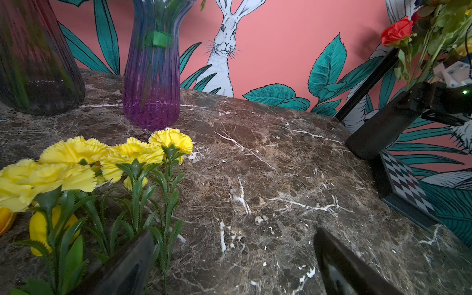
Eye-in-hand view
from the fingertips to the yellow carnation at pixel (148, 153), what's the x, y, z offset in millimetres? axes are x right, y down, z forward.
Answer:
(-114, -38, 132)
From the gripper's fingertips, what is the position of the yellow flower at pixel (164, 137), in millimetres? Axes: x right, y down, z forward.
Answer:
(-105, -58, 163)
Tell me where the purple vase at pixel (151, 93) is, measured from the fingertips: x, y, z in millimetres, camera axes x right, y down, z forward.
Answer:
(-138, -130, 190)
